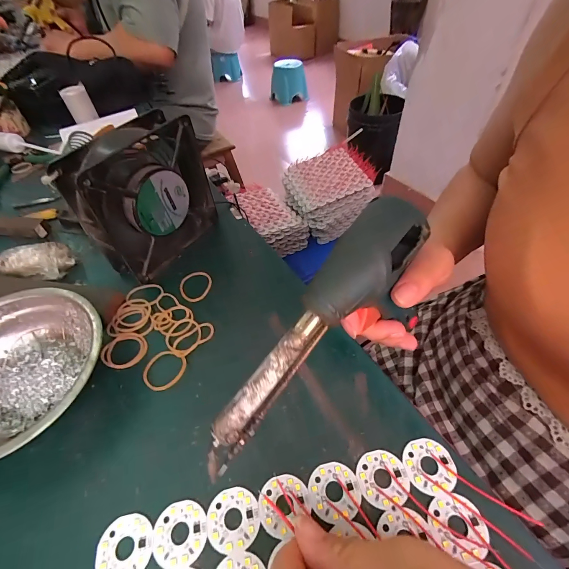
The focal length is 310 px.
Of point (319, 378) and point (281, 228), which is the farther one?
point (281, 228)

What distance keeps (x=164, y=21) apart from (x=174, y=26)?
44 mm

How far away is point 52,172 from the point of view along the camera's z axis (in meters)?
0.23

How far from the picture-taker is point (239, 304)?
28.5 centimetres

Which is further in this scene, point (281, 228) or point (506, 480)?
point (281, 228)

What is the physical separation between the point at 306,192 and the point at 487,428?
816 millimetres

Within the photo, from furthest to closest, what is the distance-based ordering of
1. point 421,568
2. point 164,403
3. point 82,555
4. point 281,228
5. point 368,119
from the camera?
point 368,119 > point 281,228 > point 164,403 > point 82,555 > point 421,568

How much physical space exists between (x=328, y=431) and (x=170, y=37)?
1124mm

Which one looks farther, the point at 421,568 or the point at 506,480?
the point at 506,480

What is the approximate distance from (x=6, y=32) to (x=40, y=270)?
1553 millimetres

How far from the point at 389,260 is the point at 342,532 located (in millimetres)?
158

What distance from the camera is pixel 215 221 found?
361 mm

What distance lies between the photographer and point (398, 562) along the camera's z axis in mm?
129

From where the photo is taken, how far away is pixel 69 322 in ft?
0.85

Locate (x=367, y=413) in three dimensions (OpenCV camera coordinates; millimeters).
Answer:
(59, 91, 219)

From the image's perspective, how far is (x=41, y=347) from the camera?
0.860 feet

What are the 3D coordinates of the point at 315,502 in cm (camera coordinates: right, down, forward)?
(1.8, 13.0, 18.5)

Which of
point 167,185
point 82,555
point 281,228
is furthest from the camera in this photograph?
point 281,228

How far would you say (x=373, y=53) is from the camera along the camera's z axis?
1.73 m

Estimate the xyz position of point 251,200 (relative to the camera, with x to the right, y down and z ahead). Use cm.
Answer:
(-10.8, -27.2, 100.2)

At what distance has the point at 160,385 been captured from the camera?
0.24 meters

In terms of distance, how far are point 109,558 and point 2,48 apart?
150.3 cm

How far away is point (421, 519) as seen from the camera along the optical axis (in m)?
0.18
